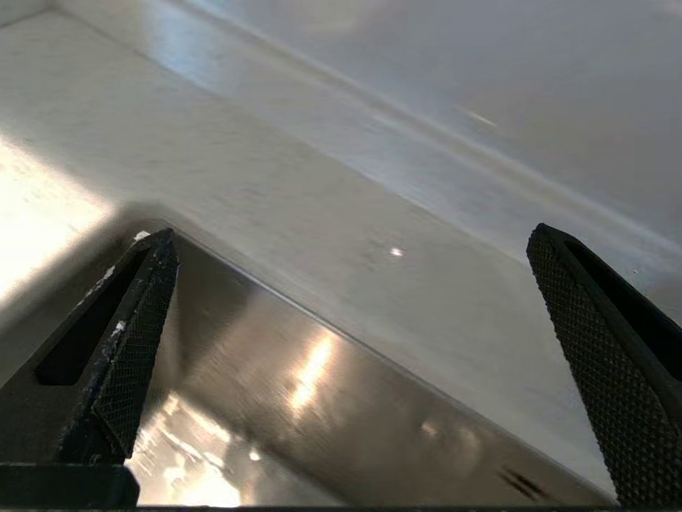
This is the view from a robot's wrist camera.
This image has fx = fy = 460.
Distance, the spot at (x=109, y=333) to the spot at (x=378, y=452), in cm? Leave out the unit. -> 23.2
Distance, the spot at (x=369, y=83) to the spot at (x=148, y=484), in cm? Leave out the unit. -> 32.6
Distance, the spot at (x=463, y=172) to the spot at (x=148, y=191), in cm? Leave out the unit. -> 16.5
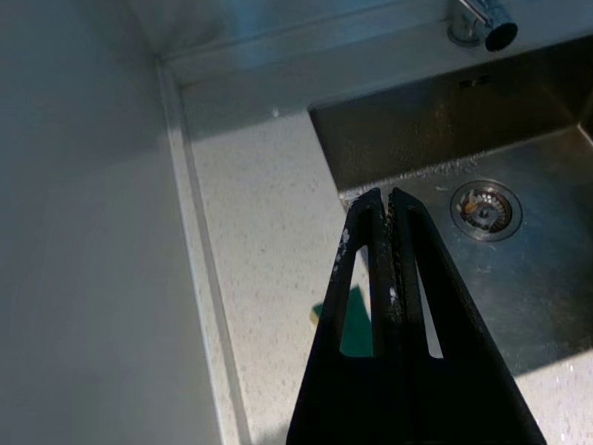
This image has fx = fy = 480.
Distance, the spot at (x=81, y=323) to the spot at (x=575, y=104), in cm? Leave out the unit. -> 66.0
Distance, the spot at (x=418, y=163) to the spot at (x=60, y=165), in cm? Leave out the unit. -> 49.0
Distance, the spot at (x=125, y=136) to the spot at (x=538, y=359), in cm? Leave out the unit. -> 47.9
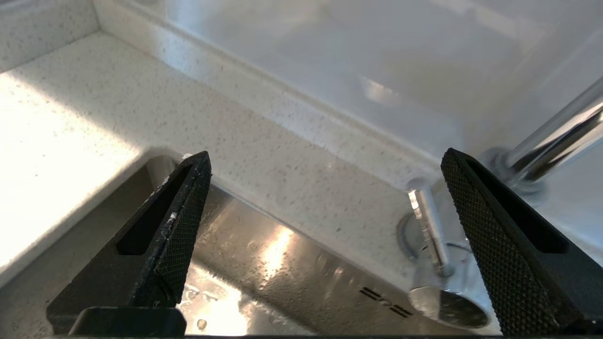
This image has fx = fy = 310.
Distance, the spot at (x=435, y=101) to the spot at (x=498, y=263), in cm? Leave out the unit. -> 19.6
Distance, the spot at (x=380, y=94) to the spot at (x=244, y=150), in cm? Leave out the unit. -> 13.6
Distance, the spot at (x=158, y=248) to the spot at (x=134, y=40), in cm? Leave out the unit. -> 34.4
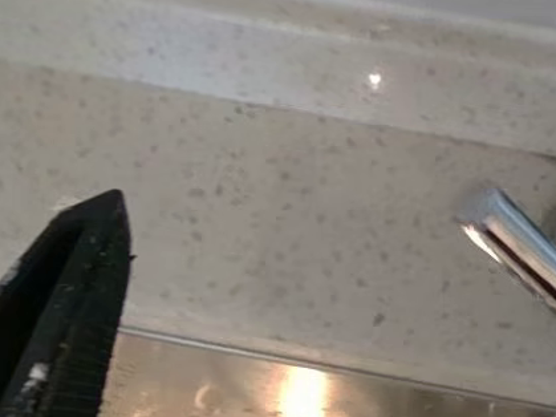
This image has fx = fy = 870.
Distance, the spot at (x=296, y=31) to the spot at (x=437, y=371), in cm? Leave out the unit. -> 11.9
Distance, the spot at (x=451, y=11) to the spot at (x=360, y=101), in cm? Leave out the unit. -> 4.6
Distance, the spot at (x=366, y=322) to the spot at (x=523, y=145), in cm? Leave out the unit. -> 8.9
